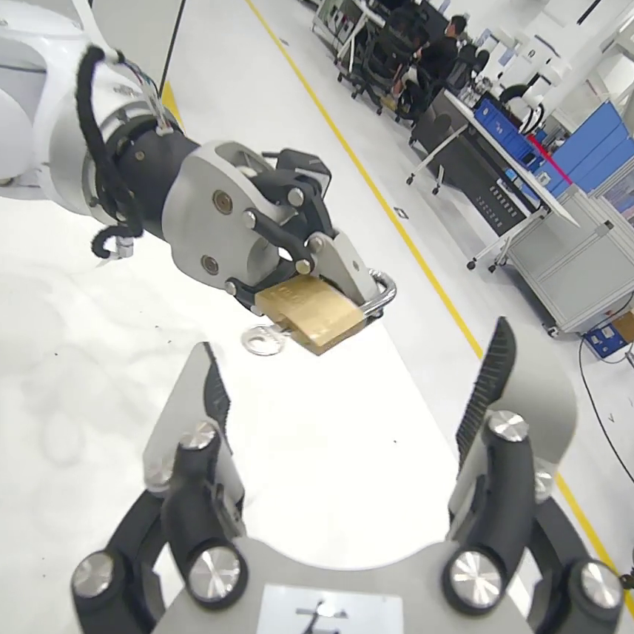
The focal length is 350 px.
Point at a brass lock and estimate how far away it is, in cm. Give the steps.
Position in the image: (316, 313)
Edge pixels: (290, 333), (331, 286)
Size in the image = √((331 - 290)² + (333 - 286)²) = 62 px
True size ≈ 3.3 cm
Distance from the camera = focal length × true size / size in the image = 350 × 3.3 / 62 = 18.6 cm
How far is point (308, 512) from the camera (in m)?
0.365
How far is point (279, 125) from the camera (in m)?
2.657
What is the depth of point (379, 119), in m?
4.131
